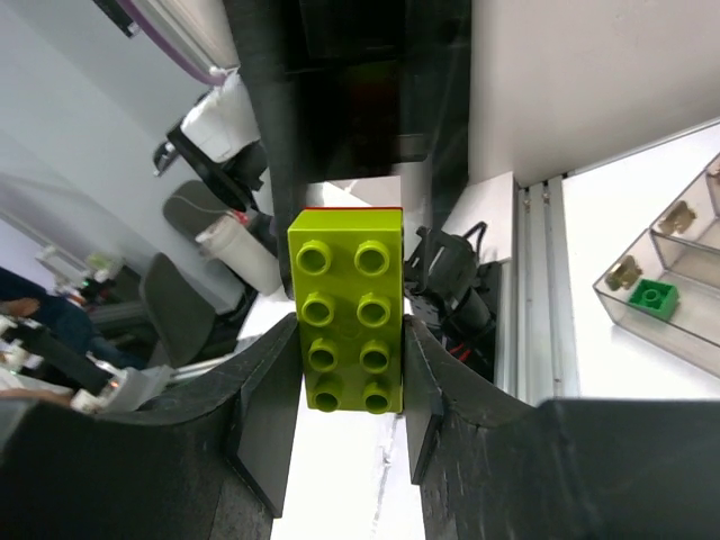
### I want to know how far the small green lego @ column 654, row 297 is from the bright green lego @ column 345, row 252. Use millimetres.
about 417 millimetres

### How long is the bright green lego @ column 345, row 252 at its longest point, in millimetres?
about 64 millimetres

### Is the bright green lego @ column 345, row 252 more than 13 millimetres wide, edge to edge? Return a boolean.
true

